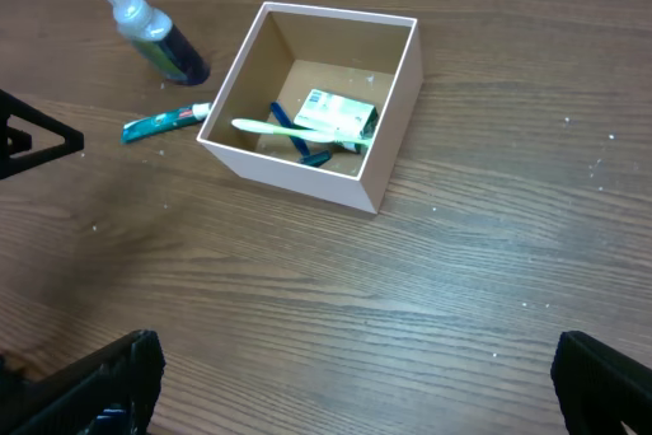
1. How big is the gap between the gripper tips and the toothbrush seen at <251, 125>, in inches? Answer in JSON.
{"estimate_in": 16.3}
